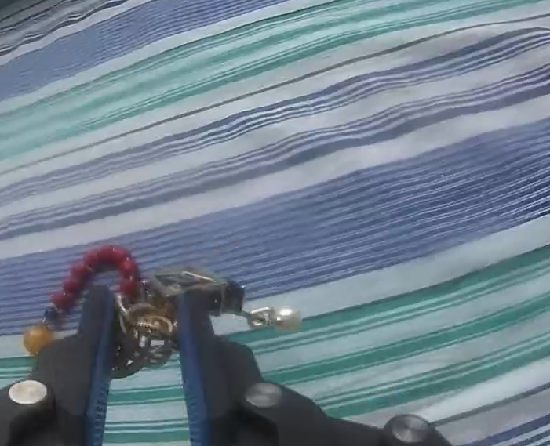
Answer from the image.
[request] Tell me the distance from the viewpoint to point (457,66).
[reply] 10.5 inches
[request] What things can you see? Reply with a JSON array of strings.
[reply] ["striped cloth", "beaded jewelry", "gripper fingers"]
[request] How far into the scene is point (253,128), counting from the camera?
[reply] 11.2 inches
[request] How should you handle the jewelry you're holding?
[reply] Gently, without pulling on the beads.
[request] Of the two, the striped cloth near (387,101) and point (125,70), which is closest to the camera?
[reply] The striped cloth near (387,101)
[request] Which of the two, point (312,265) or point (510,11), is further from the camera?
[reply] Point (510,11)
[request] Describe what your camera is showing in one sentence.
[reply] My gripper's two dark fingers are around a piece of jewelry with red beads and metal parts, above a cloth with blue, green and white stripes.
